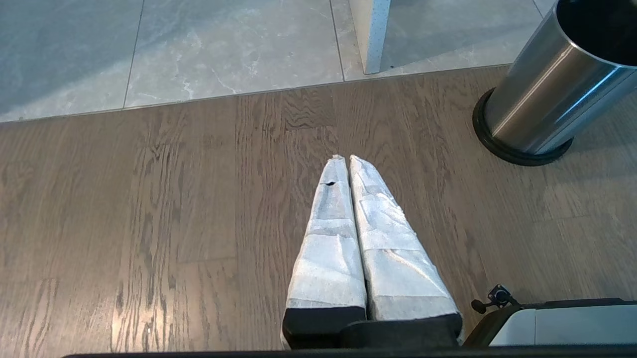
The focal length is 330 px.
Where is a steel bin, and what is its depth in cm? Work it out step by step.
Location: (547, 94)
Edges: (525, 46), (605, 109)
Apparent span = sqrt((605 - 525)^2 + (109 - 46)^2) = 102 px
True span ≈ 18.2 cm
Depth = focal length * true span / apparent span = 330 * 18.2 / 102 = 58.9 cm
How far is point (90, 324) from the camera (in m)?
0.656
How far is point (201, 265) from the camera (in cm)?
69.3
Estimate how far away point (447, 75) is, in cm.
87.6
